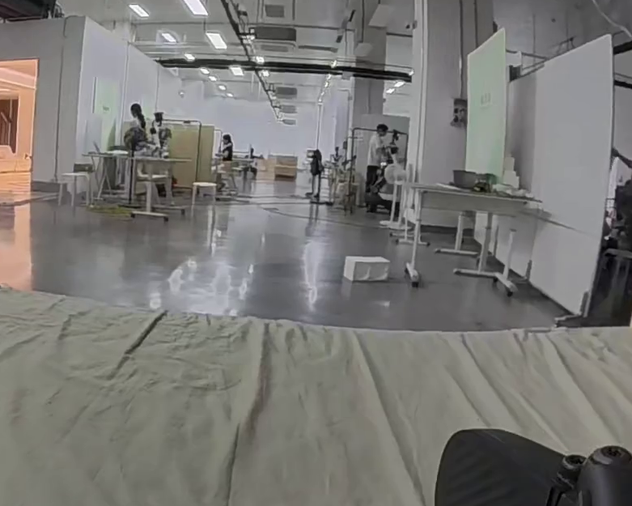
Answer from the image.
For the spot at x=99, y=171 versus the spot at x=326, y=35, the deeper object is the spot at x=326, y=35.
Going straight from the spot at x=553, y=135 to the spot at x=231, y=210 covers 4.4 metres.
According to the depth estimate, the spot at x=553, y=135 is 3.2 metres from the camera.
